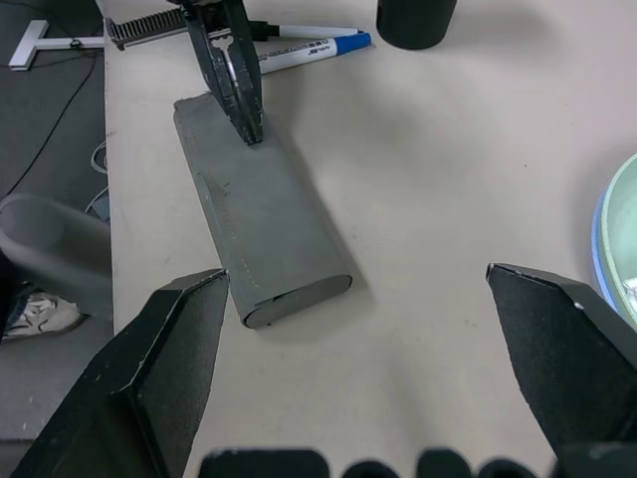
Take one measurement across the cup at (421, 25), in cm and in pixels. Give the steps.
True span ≈ 5.3 cm
Endpoints: (375, 25), (448, 25)
Apparent span = 448 − 375 = 73 px
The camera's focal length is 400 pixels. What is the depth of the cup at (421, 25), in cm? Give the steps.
Distance from the camera = focal length × true span / apparent span = 400 × 5.3 / 73 = 29.0 cm
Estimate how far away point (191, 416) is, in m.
0.077
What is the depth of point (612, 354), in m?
0.062
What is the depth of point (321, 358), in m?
0.185
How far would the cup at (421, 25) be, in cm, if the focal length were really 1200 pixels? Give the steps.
Distance from the camera = focal length × true span / apparent span = 1200 × 5.3 / 73 = 87.1 cm
